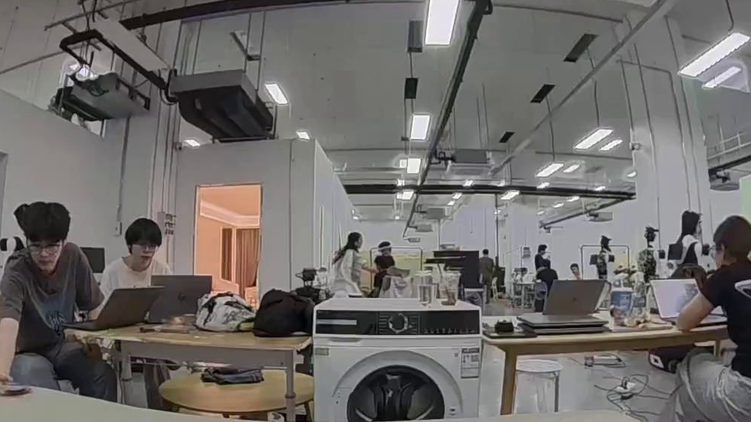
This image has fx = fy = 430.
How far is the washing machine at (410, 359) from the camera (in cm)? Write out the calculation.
True span: about 57.9 cm
Endpoints: (313, 359), (480, 359)
Span in the image = 480 - 313 = 167 px
Depth = focal length * true span / span in the image = 430 * 57.9 / 167 = 149.1 cm
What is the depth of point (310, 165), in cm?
650.5
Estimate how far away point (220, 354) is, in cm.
141.9
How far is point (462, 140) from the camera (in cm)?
867.4
